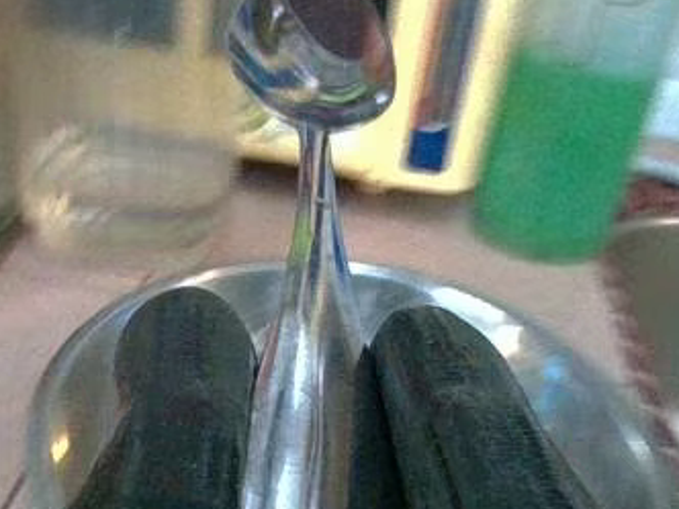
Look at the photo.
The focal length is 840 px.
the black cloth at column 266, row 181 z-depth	Black cloth not found
